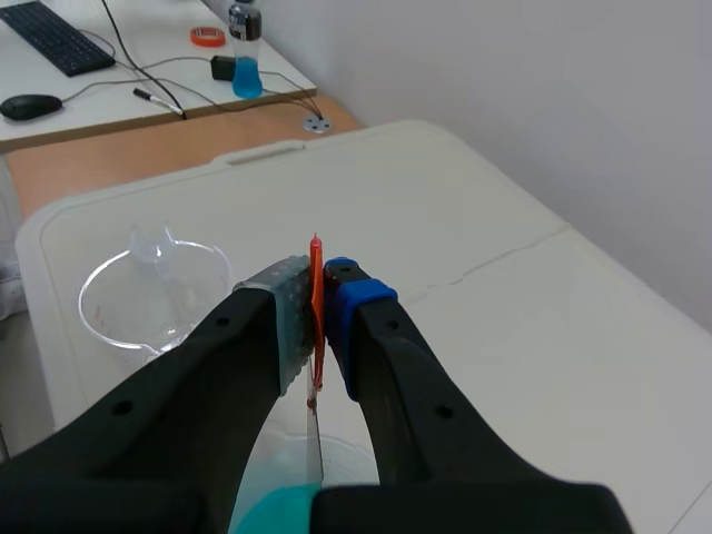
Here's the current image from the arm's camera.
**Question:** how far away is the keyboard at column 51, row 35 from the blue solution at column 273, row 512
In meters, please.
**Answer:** 1.265 meters.

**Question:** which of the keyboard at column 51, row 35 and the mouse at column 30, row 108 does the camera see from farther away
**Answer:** The keyboard.

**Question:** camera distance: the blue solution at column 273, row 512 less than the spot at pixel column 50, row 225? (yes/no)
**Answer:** Yes.

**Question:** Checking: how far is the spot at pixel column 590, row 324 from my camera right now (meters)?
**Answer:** 0.437 meters.

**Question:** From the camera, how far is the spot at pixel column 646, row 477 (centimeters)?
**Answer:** 34.0 centimeters.

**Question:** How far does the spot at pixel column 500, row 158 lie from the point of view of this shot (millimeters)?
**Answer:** 739 millimeters.

